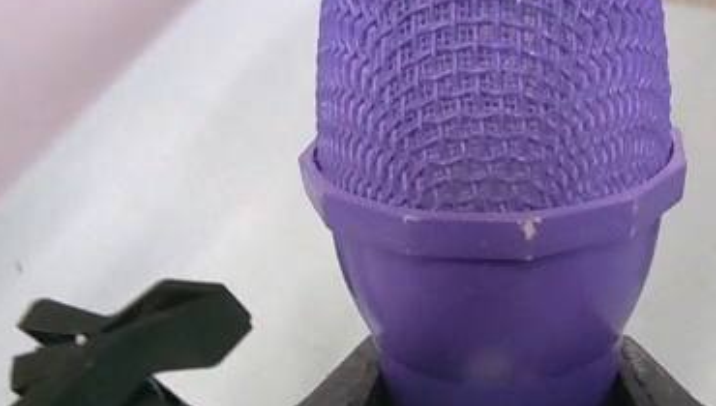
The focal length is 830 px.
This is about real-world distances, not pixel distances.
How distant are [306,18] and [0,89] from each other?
28.7 cm

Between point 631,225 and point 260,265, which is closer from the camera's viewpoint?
point 631,225

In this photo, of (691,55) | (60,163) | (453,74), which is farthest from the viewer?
(60,163)

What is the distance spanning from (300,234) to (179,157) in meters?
0.164

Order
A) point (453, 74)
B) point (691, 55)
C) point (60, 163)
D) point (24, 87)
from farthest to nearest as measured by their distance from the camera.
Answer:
1. point (24, 87)
2. point (60, 163)
3. point (691, 55)
4. point (453, 74)

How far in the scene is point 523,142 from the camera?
8.8 centimetres

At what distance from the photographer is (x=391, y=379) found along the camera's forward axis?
115mm

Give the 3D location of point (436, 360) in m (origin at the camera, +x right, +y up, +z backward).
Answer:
(0.010, -0.020, -0.102)

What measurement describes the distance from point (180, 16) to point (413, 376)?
83.0cm

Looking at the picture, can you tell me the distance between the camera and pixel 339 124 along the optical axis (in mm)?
98

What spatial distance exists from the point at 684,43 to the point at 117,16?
1.874 ft

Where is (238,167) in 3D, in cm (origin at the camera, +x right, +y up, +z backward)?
(-9.4, 2.8, -71.4)

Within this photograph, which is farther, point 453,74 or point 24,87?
point 24,87

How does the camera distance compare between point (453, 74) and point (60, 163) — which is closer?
point (453, 74)

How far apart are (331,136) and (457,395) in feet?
0.118

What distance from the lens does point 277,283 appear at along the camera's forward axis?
2.031 ft

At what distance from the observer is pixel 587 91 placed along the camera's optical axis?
3.48 inches

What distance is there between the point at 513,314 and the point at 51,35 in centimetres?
84.5

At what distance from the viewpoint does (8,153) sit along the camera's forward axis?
85.7 centimetres

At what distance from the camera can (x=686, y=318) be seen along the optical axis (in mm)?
486

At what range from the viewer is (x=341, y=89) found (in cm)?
9.7

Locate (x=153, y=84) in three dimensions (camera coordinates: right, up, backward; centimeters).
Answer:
(-18.5, 10.9, -82.9)

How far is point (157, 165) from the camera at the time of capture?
2.466 ft
